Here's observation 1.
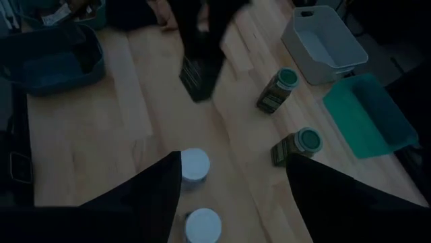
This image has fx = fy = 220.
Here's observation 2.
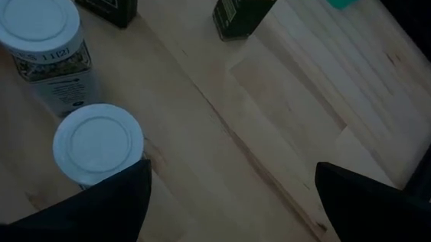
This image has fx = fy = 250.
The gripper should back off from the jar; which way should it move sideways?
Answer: Right
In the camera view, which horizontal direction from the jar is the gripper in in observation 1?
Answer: Left
